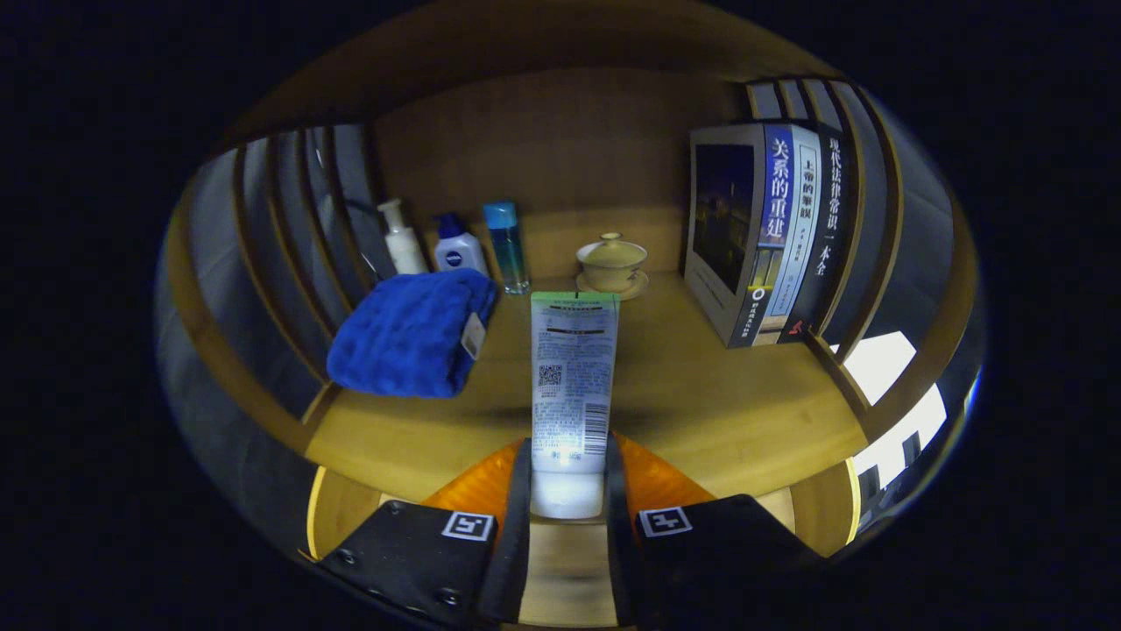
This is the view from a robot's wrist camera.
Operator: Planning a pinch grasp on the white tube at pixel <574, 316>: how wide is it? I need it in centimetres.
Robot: 3.2
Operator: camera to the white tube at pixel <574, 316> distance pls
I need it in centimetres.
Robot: 12.1
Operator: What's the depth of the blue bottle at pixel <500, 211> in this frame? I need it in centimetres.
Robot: 33.2
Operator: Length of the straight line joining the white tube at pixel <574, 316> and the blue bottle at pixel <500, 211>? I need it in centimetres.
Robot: 28.1
